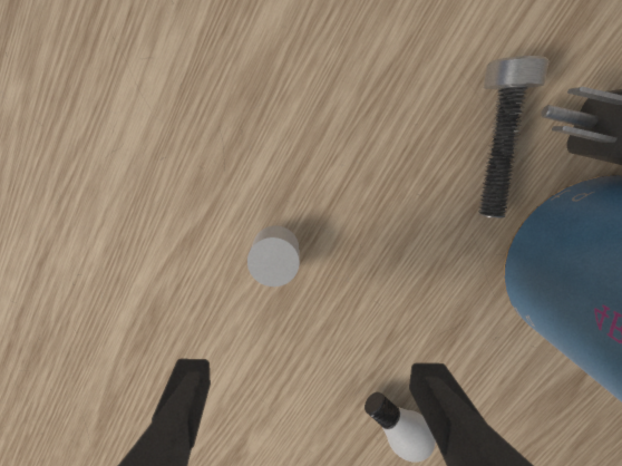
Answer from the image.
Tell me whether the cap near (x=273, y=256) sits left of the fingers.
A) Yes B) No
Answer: A) Yes
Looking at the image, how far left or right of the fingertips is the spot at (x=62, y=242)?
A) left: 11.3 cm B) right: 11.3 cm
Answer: A) left: 11.3 cm
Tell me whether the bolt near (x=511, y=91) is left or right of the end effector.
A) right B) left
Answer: A) right
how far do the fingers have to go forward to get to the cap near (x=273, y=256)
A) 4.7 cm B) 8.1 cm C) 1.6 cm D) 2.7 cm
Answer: A) 4.7 cm
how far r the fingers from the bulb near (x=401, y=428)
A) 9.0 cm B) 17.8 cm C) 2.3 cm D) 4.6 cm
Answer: A) 9.0 cm
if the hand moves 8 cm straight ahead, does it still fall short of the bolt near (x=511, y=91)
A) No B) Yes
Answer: A) No
